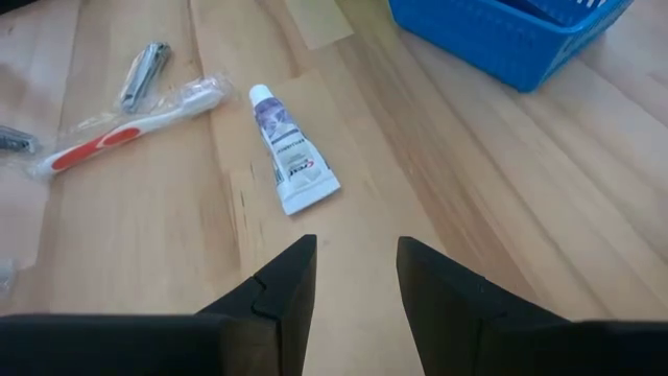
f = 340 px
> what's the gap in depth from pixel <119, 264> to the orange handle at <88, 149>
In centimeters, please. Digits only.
5.1
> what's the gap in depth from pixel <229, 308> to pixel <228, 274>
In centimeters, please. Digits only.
13.3
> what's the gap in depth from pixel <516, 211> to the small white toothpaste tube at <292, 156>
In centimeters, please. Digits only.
3.1
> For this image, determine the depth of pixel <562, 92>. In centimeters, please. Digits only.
21.4
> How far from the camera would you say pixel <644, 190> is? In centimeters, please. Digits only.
17.4
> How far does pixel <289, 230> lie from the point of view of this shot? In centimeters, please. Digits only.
20.1
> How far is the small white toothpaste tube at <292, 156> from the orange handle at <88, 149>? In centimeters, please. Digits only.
17.3
